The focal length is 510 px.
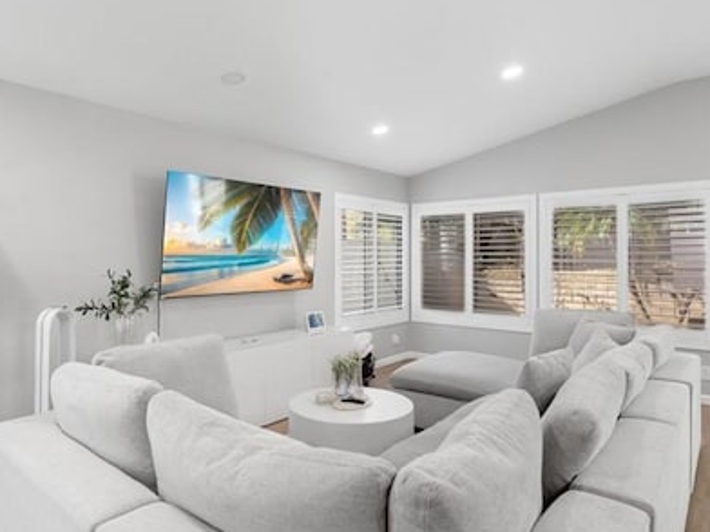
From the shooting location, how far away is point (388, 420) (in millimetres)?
2646

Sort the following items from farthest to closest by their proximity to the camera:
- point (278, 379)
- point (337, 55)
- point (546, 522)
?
point (278, 379) → point (337, 55) → point (546, 522)

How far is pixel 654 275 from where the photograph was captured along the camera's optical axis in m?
4.98

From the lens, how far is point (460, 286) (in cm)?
617

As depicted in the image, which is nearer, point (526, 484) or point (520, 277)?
point (526, 484)

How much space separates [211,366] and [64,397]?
86cm

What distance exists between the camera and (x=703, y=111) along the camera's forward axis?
476 centimetres

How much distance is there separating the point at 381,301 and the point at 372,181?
4.55 ft

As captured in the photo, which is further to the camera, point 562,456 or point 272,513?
point 562,456

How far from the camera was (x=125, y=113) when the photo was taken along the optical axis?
348cm

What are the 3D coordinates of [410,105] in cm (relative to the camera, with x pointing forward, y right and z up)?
(431, 43, 130)

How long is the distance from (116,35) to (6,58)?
2.02ft

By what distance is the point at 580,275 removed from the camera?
5.35m

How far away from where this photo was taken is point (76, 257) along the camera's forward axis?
10.4ft

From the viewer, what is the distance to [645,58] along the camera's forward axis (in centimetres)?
423

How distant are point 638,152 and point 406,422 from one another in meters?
3.77

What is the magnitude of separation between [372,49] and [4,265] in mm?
2581

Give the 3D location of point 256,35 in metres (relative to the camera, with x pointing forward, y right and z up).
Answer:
(2.90, -0.57, 1.29)

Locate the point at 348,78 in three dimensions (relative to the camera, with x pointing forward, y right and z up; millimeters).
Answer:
(3639, -60, 1297)

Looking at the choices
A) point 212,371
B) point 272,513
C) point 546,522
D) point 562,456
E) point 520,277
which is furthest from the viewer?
point 520,277

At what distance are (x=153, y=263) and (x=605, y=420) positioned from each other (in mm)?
3099

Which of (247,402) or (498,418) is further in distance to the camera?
(247,402)

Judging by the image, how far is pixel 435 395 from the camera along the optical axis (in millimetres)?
3624
